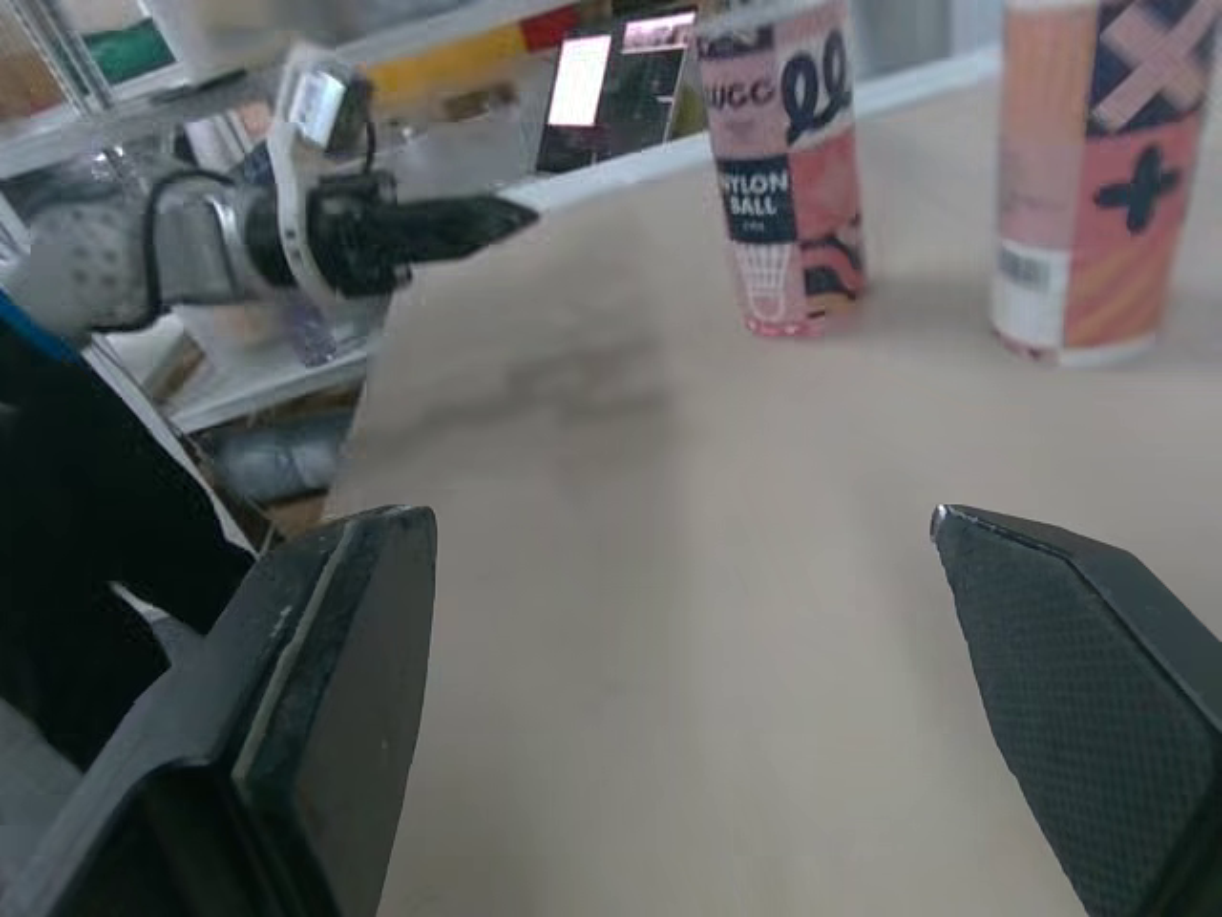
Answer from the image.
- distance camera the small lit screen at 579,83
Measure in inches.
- 36.8 inches.
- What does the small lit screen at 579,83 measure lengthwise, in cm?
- 11.6 centimetres.
